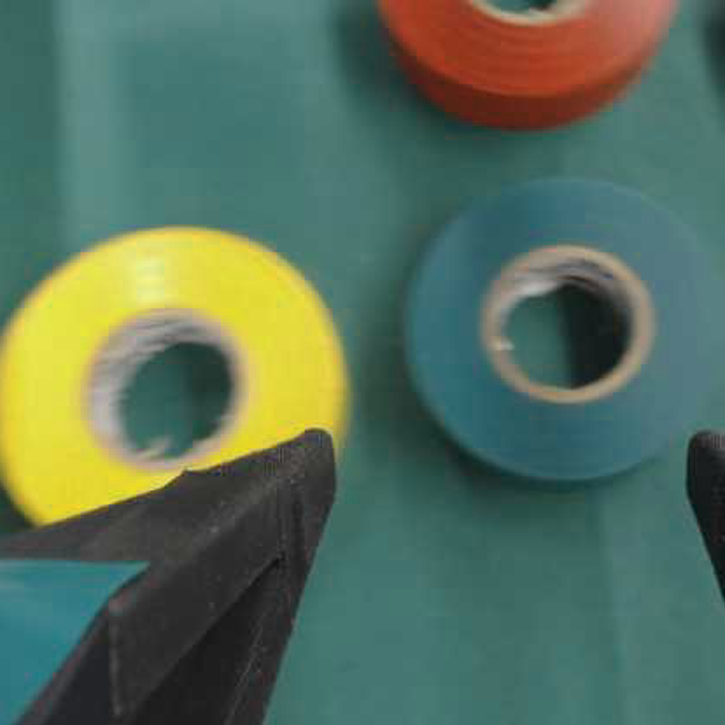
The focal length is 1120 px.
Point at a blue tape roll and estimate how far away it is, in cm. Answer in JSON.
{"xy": [564, 438], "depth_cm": 24.0}
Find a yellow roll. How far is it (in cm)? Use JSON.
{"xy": [144, 293], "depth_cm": 24.5}
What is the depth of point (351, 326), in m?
0.263
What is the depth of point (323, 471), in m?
0.161
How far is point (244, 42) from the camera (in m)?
0.280
